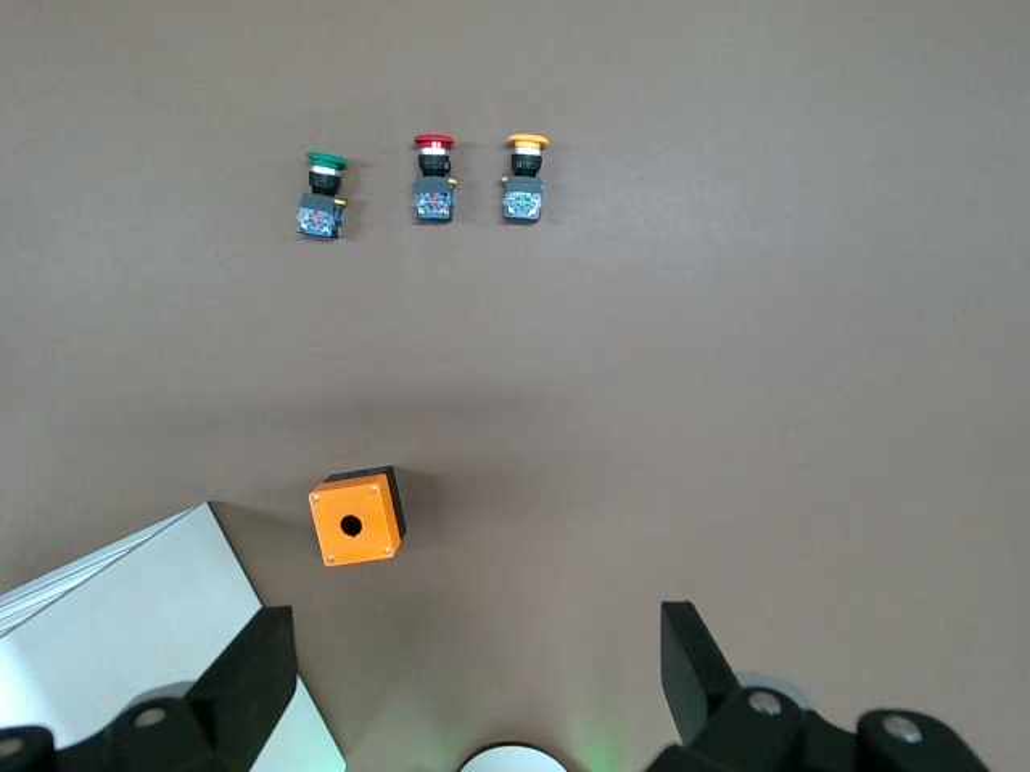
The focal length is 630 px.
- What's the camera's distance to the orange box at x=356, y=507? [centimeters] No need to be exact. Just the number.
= 61
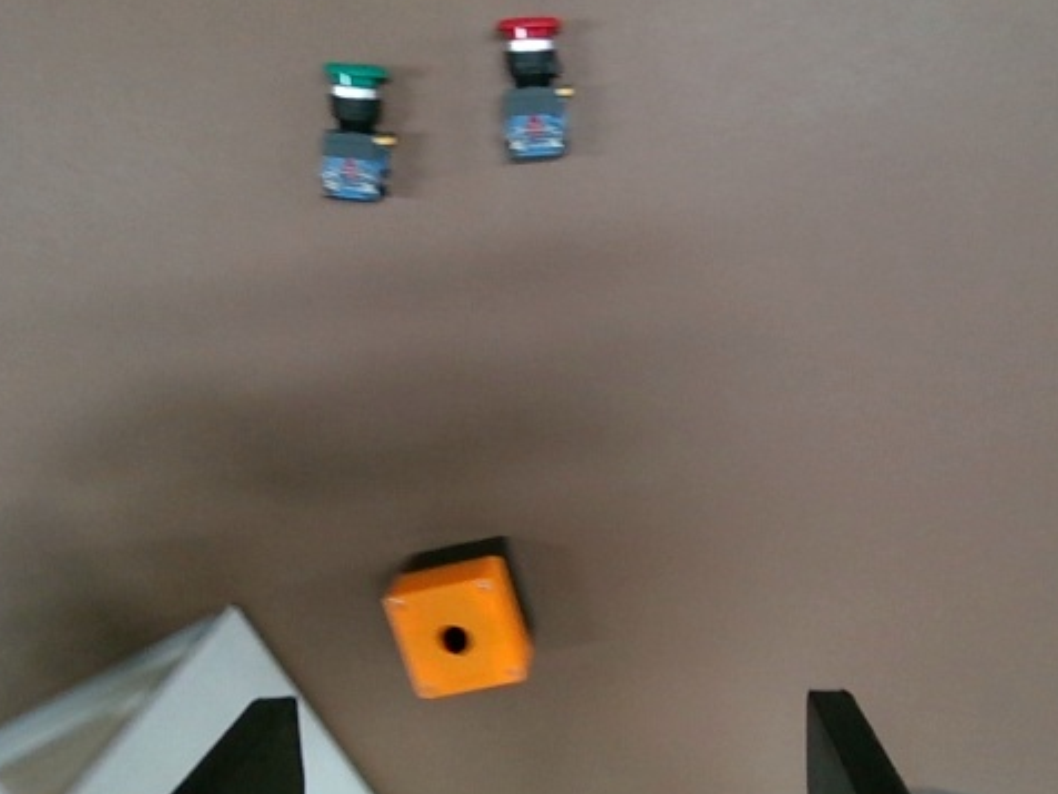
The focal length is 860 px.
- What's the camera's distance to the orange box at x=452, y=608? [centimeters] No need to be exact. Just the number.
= 55
